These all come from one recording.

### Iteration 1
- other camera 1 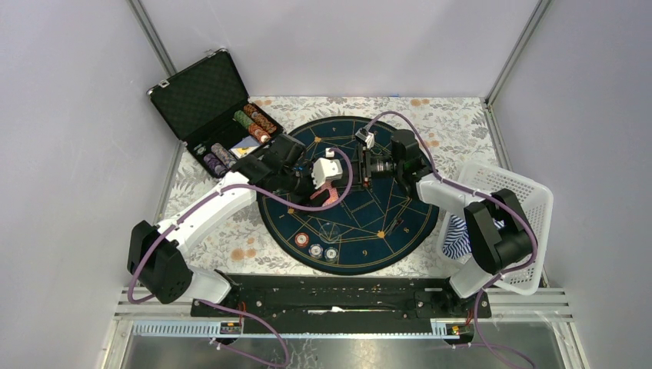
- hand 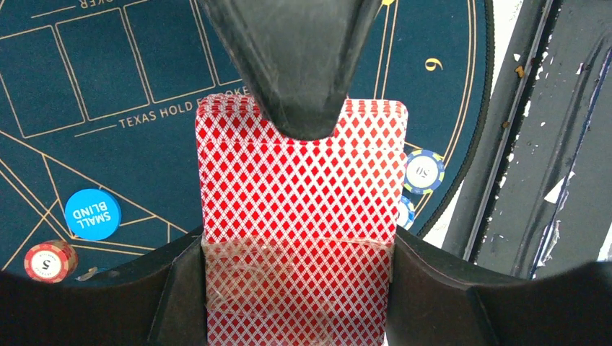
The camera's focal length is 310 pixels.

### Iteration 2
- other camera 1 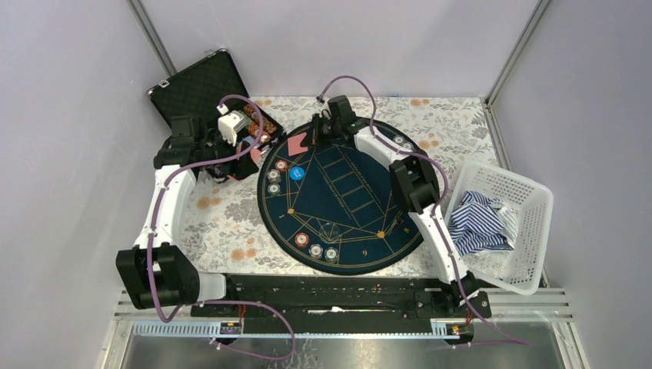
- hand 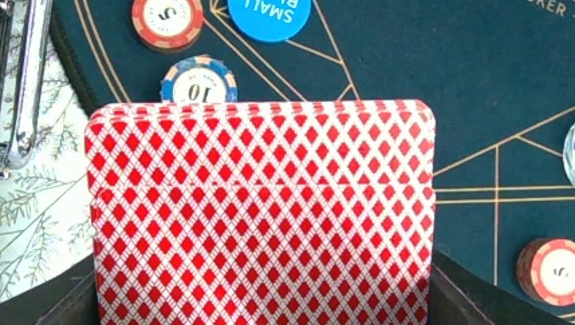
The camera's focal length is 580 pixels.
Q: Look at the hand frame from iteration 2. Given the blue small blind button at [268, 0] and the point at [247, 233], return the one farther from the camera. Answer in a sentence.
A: The blue small blind button at [268, 0] is farther.
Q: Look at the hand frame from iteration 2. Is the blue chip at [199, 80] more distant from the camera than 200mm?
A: Yes
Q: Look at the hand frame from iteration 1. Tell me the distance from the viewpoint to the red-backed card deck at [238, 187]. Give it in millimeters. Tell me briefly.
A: Depth: 98mm.
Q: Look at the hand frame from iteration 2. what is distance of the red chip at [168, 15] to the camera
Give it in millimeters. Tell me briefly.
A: About 327mm from the camera.
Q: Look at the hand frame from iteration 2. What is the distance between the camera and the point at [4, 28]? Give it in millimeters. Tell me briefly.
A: Depth: 298mm.
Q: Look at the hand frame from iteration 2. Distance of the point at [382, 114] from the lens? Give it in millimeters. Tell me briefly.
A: Roughly 108mm from the viewpoint.
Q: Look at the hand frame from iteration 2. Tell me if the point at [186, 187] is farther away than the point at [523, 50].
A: No
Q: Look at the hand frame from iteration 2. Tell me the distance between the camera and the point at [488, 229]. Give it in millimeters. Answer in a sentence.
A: That's 359mm.
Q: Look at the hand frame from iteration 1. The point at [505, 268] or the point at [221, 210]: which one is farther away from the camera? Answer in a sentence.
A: The more distant is the point at [505, 268].
